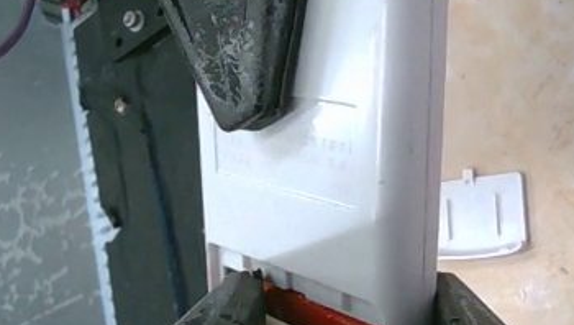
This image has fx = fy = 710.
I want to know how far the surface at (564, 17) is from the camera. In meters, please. 0.29 m.
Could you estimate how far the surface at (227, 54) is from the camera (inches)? 5 in.
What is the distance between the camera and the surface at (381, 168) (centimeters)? 11 cm.
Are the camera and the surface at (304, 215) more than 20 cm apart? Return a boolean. False
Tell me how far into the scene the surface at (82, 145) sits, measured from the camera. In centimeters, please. 48 cm.
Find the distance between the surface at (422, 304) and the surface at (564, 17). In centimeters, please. 21 cm.
